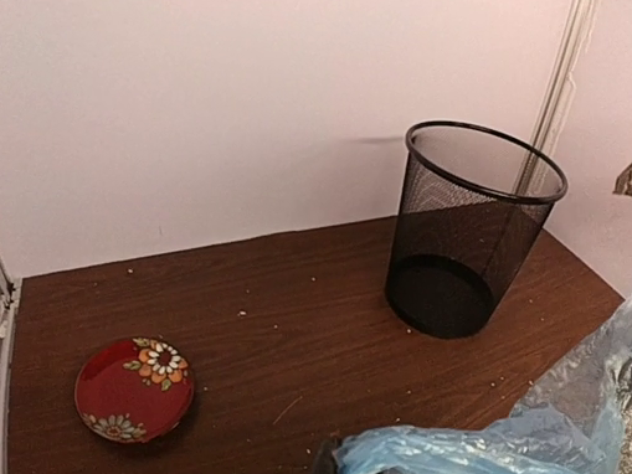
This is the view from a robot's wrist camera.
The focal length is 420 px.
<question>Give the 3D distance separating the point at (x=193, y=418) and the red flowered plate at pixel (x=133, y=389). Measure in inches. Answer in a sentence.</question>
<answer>The distance from the point at (x=193, y=418) to the red flowered plate at pixel (x=133, y=389) is 3.4 inches.</answer>
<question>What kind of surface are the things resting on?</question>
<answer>A dark brown wooden surface</answer>
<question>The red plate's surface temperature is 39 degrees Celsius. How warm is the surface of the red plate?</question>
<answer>39 degrees Celsius</answer>
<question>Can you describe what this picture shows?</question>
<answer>A red plate with a flower design and an empty black mesh bin sit on a dark wooden surface against a pale wall, with some bluish clear plastic at the lower right.</answer>
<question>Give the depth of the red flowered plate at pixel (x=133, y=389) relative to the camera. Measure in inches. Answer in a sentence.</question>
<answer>Along the camera's viewing axis, the red flowered plate at pixel (x=133, y=389) is 18.6 inches out.</answer>
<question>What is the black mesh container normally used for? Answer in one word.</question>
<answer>Trash</answer>
